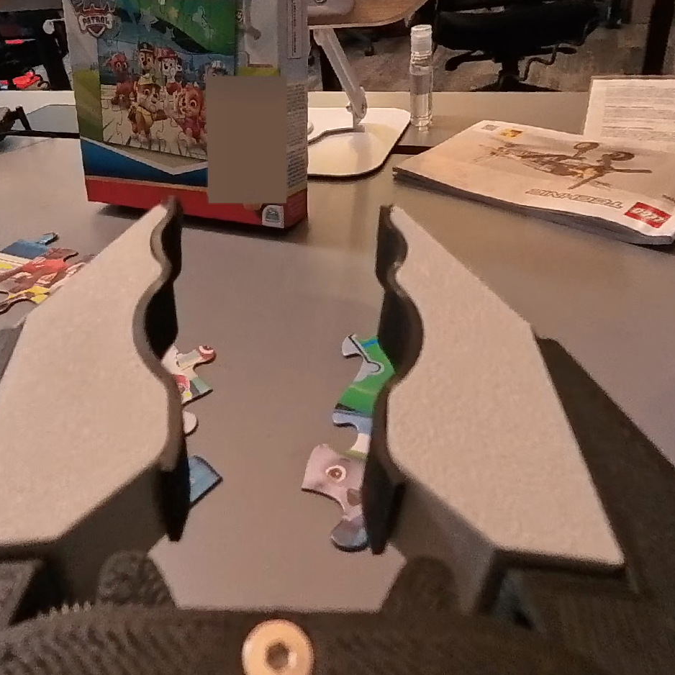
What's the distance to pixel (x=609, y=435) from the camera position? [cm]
It's 8.2 cm away.
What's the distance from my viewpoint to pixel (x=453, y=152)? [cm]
Depth: 46.6 cm.
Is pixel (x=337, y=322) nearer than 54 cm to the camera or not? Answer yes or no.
yes
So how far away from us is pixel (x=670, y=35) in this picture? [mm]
About 1840 mm.
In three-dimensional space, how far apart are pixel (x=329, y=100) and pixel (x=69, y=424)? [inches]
Roughly 24.4 in.
